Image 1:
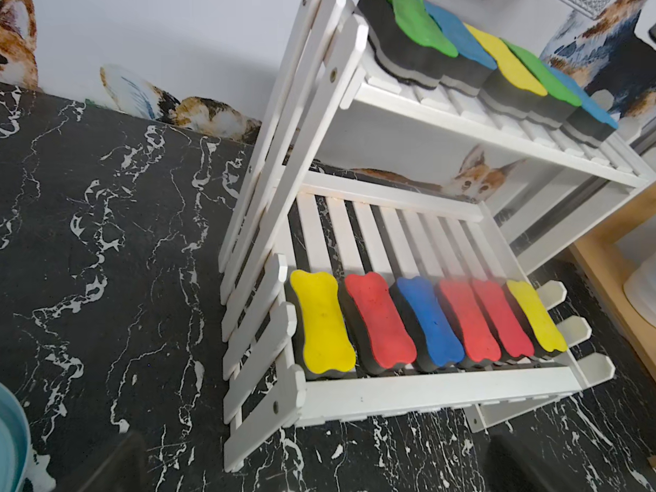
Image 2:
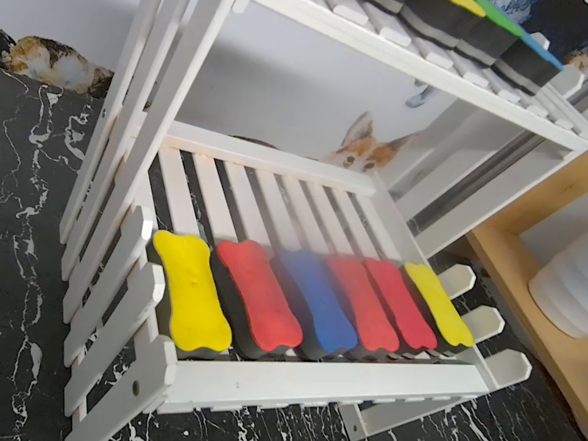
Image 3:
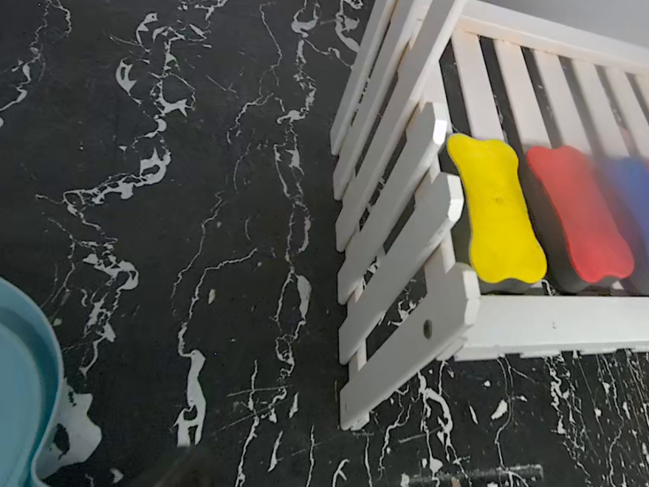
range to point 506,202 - 209 millimetres
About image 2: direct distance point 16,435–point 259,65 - 510 millimetres
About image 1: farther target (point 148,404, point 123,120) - point 123,120
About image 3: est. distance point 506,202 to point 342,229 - 152 millimetres
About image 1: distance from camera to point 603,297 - 608 millimetres
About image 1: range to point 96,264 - 353 millimetres
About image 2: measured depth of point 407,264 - 388 millimetres
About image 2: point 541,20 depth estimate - 725 millimetres
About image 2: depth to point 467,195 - 428 millimetres
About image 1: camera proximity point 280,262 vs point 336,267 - point 280,262
